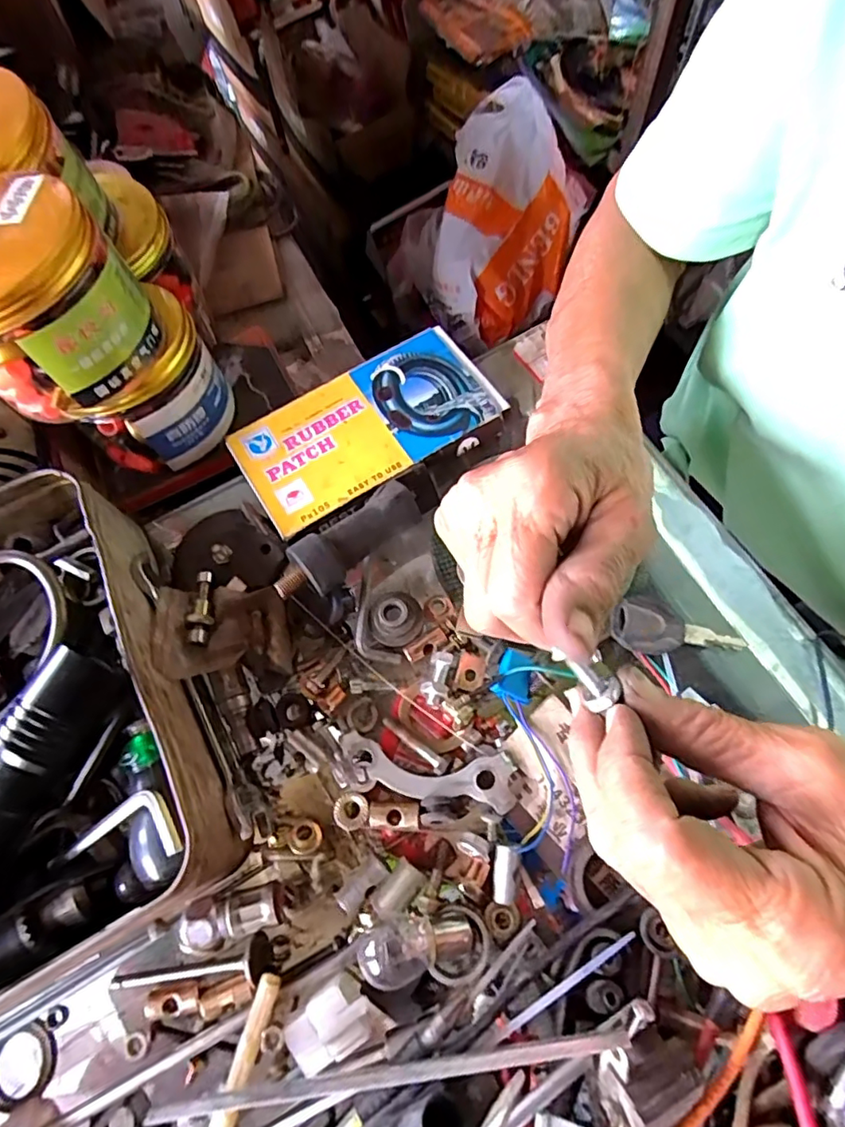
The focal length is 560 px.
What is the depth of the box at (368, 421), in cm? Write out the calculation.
Edge pixels: (253, 491), (472, 365)
Physical span ≈ 14.1 cm
Span in pixels = √((472 − 253)² + (491 − 365)²) = 253 px
Distance = focal length × physical span ÷ span in pixels = 560 × 14.1 ÷ 253 = 31.2 cm
